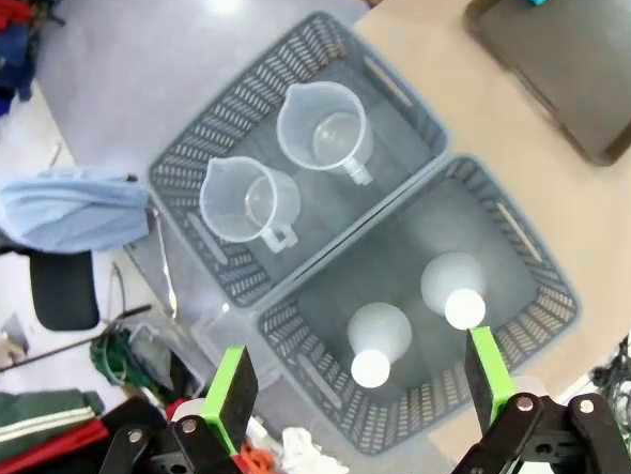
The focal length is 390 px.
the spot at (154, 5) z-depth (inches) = 64.0
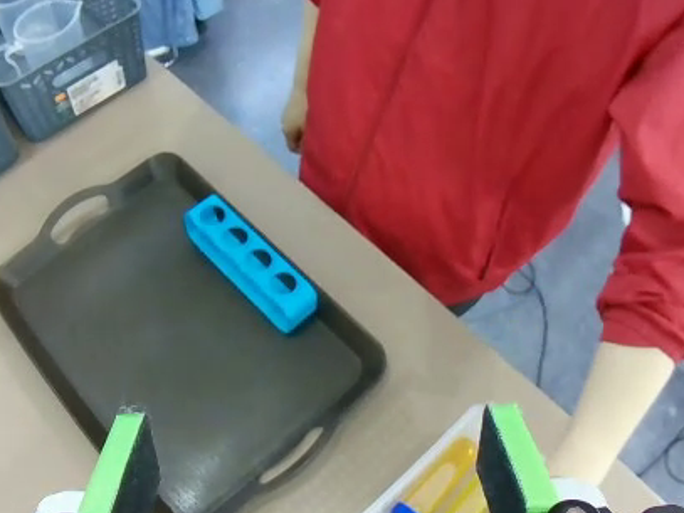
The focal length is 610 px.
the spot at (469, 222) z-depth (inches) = 24.2
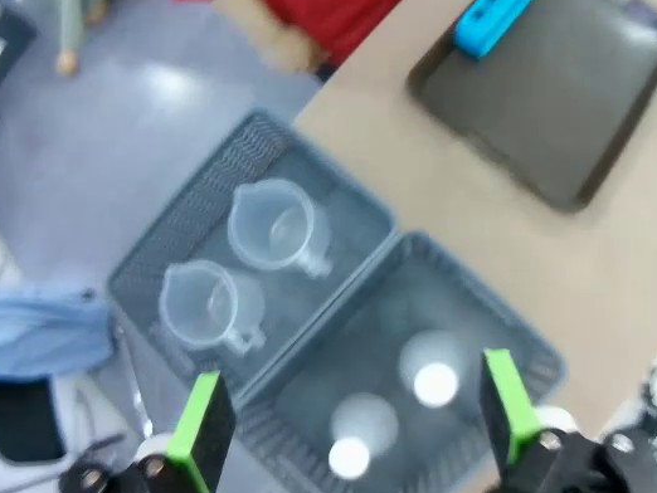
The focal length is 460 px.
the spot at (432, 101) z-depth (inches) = 23.1
